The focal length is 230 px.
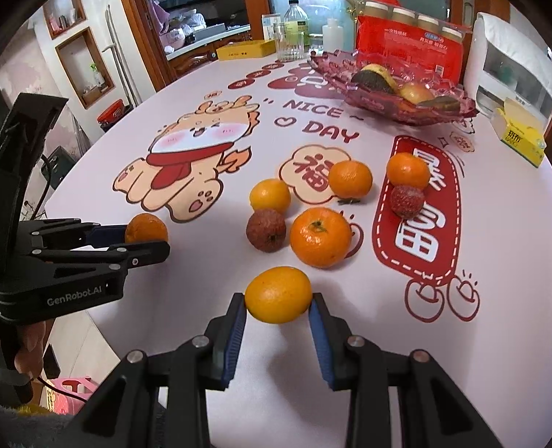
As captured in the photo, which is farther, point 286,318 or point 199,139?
point 199,139

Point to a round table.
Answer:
[495, 245]

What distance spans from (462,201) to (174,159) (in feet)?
1.20

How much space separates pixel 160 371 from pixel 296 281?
0.242ft

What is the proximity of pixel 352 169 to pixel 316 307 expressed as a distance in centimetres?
12.5

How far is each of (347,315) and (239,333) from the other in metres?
0.09

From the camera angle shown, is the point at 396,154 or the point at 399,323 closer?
the point at 399,323

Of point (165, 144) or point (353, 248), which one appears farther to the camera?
point (165, 144)

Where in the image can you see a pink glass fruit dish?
(393,89)

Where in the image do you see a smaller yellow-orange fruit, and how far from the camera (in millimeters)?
(278, 294), 100 millimeters

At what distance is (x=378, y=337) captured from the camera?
13.2 cm

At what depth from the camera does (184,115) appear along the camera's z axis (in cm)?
35.6

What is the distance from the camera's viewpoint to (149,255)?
0.462 ft

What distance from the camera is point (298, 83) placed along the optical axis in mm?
376

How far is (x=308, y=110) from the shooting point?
304 mm

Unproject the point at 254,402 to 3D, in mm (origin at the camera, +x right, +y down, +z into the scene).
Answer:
(-15, 122, 116)

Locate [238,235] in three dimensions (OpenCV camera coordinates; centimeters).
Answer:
(-3.3, 1.0, 19.3)

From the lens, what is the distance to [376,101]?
0.21 meters

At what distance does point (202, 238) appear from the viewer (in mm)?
196

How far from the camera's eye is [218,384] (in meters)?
0.06
